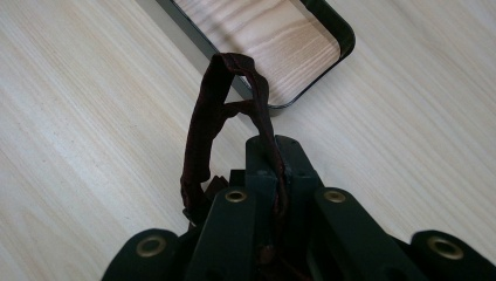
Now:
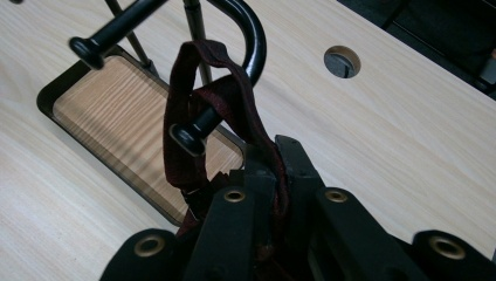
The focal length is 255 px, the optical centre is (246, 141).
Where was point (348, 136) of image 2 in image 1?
[459, 59]
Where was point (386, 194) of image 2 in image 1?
[493, 133]
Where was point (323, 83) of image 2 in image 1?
out of view
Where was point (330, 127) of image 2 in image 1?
[441, 44]
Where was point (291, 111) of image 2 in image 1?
[398, 17]
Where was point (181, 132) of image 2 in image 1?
moved
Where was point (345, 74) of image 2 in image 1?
out of view
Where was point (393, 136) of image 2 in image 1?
out of view
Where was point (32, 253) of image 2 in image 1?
[89, 108]
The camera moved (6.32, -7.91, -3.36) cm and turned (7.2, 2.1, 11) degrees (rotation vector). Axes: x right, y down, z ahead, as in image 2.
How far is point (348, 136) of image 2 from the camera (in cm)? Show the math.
Match in image 1: (459, 59)
Lens distortion: small
Without the rotation = (459, 59) rotated by (-7.2, -2.1, -11) degrees = (421, 60)
Shift in y = 60 − 136 = -76 px
Pixels from centre = 60 − 141 = -81 px
Depth = (focal length × move down − pixels from centre × move ahead) ÷ shift = (255 × (-7.91) − (-81) × (-3.36)) ÷ (-76) = (-2017.05 − 272.16) ÷ (-76) = -2289.21 ÷ (-76) = 30.1 cm
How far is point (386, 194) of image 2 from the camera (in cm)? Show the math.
Match in image 1: (493, 133)
Lens distortion: small
Without the rotation = (493, 133) rotated by (-7.2, -2.1, -11) degrees = (471, 120)
Shift in x = 471 − 386 = 85 px
Pixels from centre = 471 − 246 = 225 px
Depth = (focal length × move right − pixels from centre × move ahead) ÷ shift = (255 × 6.32 − 225 × (-3.36)) ÷ 85 = (1611.6 − (-756)) ÷ 85 = 2367.6 ÷ 85 = 27.9 cm
